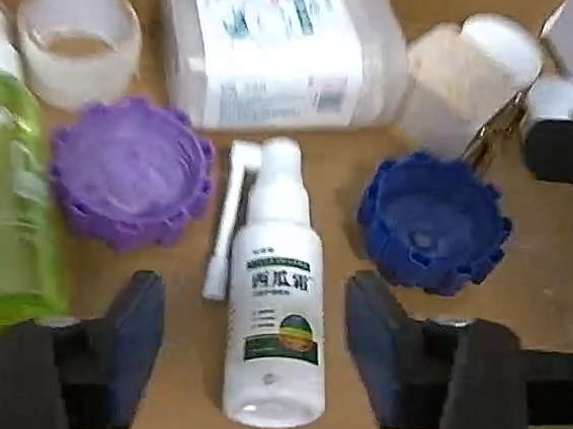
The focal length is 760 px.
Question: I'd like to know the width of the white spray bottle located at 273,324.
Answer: 2.7 centimetres

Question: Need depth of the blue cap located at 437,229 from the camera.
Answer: 25.6 centimetres

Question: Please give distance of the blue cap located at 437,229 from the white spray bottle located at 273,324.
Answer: 7.9 centimetres

